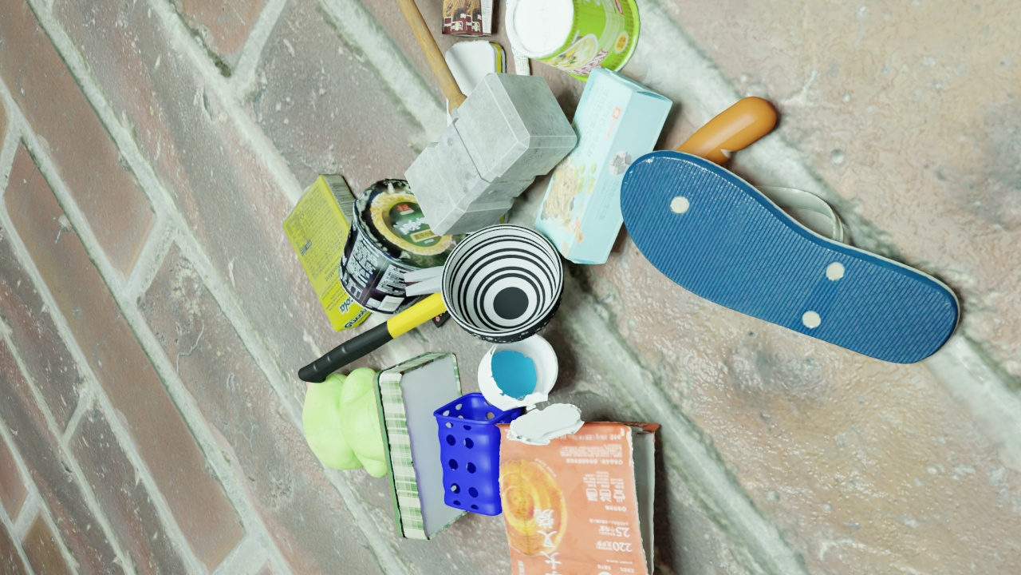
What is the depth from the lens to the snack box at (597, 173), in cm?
70.7
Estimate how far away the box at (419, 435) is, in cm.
88.2
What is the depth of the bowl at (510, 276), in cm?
73.4
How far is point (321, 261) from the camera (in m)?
0.944
